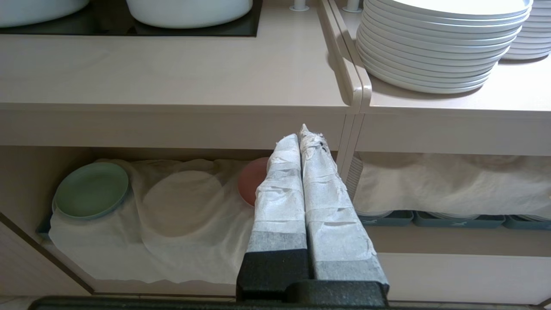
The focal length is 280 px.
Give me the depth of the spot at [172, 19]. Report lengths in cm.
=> 61.4 cm
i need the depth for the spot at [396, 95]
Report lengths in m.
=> 0.443 m
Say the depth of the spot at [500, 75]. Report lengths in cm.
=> 49.3 cm
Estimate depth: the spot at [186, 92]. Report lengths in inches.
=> 17.7 in
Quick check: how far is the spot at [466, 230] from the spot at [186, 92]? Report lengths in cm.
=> 88.0 cm
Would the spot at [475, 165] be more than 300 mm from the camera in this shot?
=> Yes
